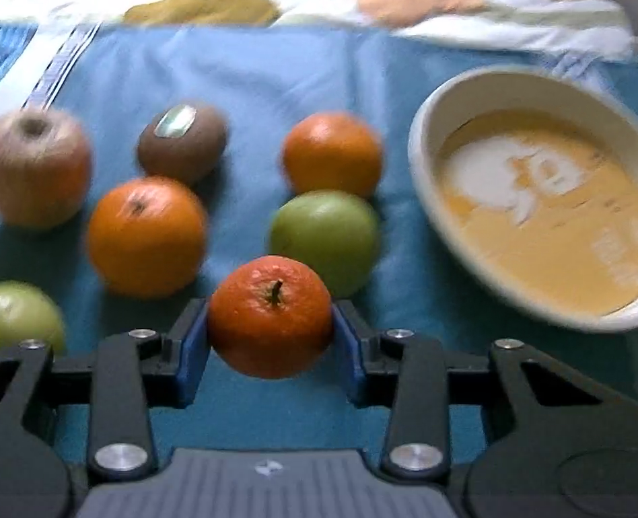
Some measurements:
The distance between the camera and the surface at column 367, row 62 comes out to 37.8 cm.
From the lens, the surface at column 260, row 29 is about 39.4 cm away.
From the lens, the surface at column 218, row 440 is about 22.2 cm away.
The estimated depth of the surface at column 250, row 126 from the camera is 33.2 cm.
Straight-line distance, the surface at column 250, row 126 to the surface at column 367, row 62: 11.8 cm.
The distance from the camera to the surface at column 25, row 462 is 5.2 cm.
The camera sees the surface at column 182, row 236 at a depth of 23.4 cm.
